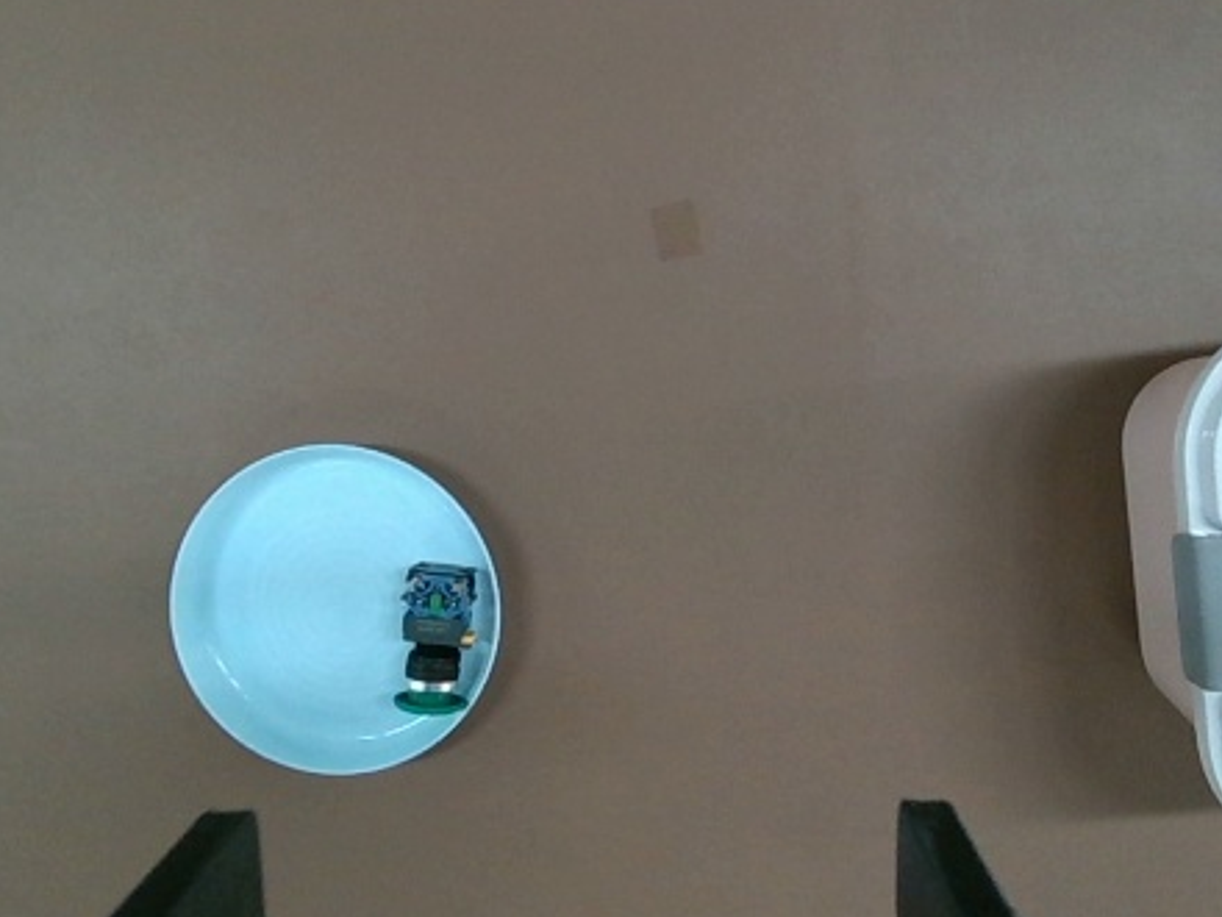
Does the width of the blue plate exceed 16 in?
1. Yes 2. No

2

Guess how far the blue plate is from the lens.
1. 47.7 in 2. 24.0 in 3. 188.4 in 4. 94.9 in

2

